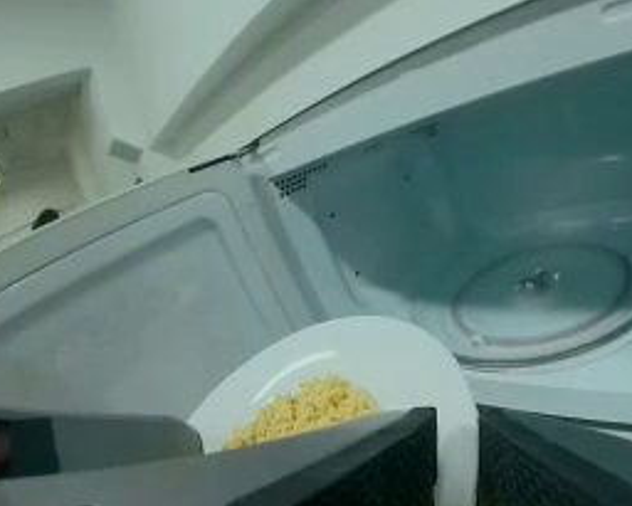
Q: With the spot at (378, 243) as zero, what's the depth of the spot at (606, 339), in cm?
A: Something like -22.1cm.
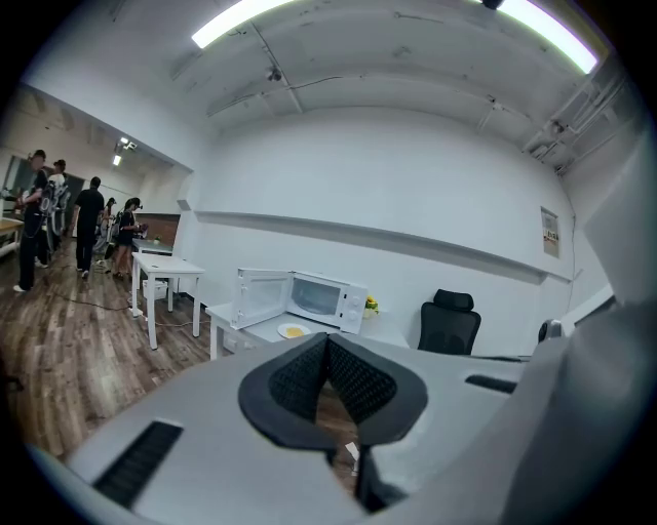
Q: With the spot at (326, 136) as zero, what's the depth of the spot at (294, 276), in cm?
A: Something like -65.1cm.
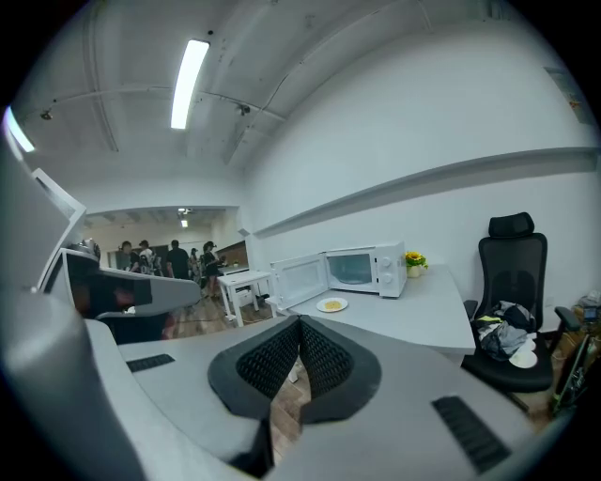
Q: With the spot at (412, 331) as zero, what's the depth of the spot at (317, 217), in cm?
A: Something like 148.5cm.
